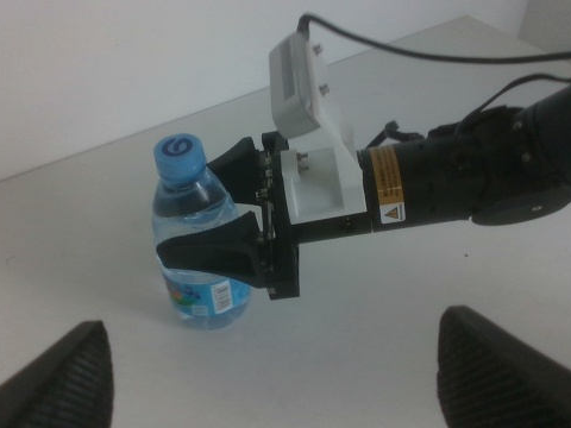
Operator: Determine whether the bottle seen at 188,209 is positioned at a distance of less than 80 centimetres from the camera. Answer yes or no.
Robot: Yes.
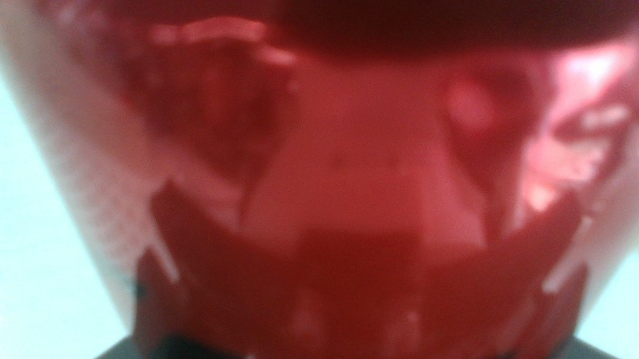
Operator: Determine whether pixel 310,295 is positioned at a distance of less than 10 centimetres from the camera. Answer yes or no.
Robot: No.
